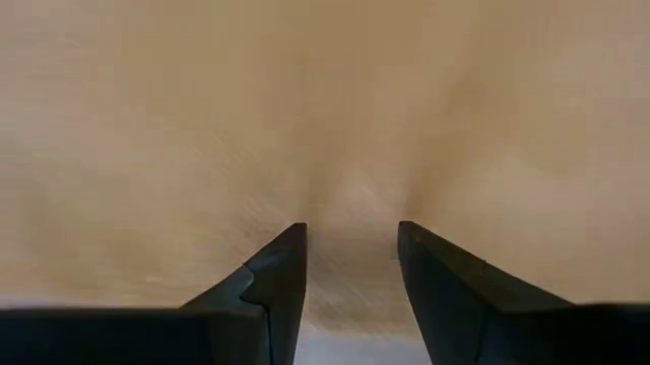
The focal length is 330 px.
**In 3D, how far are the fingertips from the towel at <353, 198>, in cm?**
1.5 cm

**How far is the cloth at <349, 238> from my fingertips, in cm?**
0.7 cm

